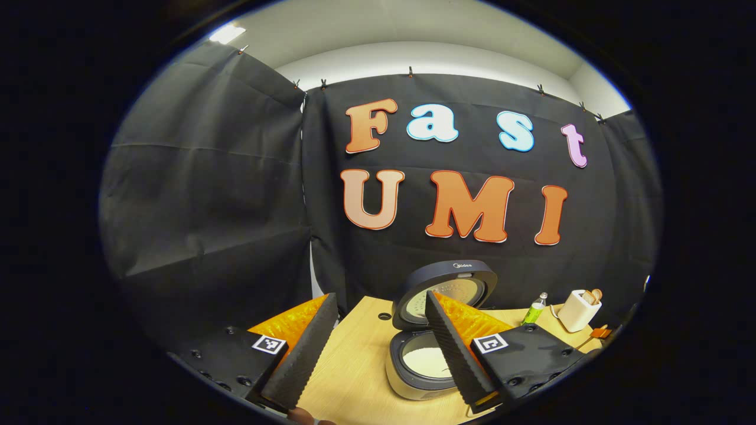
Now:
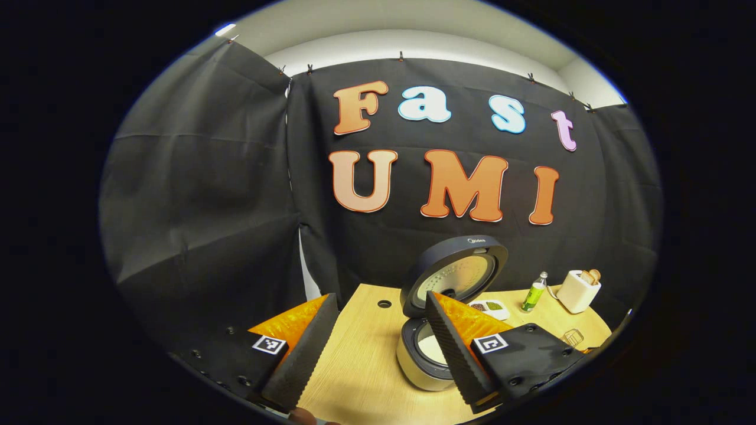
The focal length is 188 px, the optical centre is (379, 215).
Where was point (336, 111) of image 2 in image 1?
[348, 129]
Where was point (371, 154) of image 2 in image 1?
[379, 174]
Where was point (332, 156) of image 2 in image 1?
[343, 173]
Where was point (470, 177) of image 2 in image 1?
[475, 198]
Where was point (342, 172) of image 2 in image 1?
[352, 189]
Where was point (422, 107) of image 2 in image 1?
[429, 126]
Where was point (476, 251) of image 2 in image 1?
[460, 275]
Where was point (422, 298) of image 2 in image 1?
[410, 312]
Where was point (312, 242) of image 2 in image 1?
[322, 255]
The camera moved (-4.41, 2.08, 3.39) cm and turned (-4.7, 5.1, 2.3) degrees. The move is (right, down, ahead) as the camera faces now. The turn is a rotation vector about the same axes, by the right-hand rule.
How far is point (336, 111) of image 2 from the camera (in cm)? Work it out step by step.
Match in image 1: (348, 129)
Lens distortion: too large to triangulate
Depth by eye ≈ 78.9 cm
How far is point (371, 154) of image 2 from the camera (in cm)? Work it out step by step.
Match in image 1: (379, 174)
Lens distortion: too large to triangulate
Depth by eye ≈ 79.3 cm
